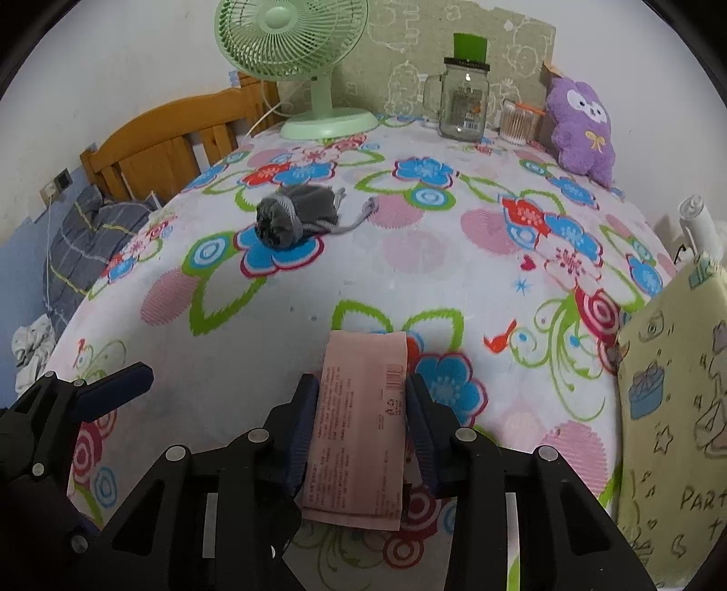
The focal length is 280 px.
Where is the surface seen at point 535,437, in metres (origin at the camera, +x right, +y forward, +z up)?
(0.088, 0.111, -0.063)

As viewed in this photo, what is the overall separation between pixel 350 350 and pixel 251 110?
60.6 centimetres

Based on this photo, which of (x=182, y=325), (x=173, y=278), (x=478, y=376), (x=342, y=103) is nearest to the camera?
(x=478, y=376)

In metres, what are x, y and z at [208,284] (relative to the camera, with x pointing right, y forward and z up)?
(-0.114, 0.185, 0.020)

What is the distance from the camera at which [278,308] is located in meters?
0.17

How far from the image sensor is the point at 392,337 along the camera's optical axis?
0.14 metres

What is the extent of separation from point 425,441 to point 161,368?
160 millimetres

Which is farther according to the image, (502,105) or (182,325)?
(502,105)

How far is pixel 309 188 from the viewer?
0.19 meters

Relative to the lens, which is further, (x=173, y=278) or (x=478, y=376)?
(x=173, y=278)

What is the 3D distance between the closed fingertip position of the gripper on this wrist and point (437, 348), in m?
0.05

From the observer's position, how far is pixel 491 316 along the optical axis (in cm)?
15.7

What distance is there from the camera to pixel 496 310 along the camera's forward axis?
160mm

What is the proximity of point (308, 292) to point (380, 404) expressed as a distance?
9.1 cm

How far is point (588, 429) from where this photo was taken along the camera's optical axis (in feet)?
0.35

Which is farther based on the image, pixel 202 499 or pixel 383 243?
pixel 383 243

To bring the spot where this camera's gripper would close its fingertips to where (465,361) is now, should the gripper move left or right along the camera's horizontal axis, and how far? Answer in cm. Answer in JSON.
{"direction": "right", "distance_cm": 5.4}

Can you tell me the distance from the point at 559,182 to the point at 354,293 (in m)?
0.35

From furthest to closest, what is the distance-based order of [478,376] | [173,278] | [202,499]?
[173,278]
[478,376]
[202,499]

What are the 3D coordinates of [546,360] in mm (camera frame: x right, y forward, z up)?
(108, 137, -28)

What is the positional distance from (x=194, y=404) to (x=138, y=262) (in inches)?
7.29

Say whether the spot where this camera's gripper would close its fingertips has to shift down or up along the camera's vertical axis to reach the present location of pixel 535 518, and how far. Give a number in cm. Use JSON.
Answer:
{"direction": "down", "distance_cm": 1.8}

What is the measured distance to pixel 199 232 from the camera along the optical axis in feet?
0.75

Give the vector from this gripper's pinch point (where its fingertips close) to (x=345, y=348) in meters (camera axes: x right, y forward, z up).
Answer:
(-0.009, 0.003, 0.019)

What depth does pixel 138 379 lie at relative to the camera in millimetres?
116

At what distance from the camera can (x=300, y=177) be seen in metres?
0.28

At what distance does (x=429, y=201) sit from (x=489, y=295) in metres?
0.12
